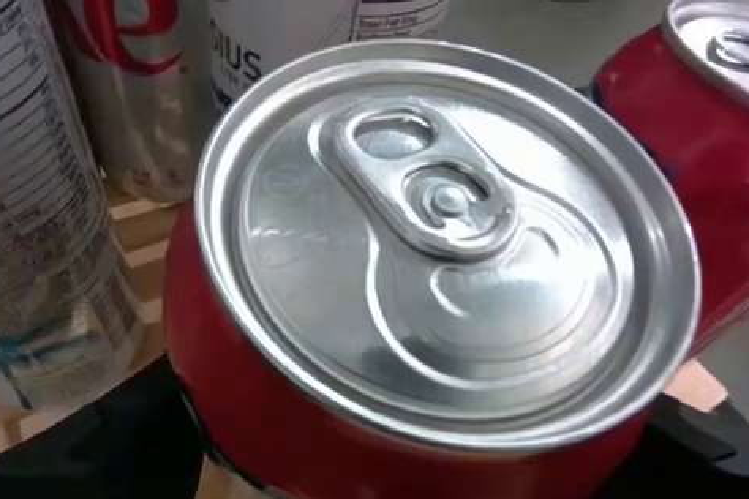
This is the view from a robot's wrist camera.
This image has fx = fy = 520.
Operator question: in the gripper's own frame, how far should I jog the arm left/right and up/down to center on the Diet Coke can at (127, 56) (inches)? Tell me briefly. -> Move 2.9 in to the left and 2.5 in up.
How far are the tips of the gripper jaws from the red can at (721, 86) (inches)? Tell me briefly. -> Close to 3.3 in.
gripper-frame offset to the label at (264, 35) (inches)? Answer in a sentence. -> You'd move 1.0 in to the left, 2.6 in up and 0.9 in forward.
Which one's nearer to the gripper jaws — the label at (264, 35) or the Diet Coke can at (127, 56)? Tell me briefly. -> Should be the label.
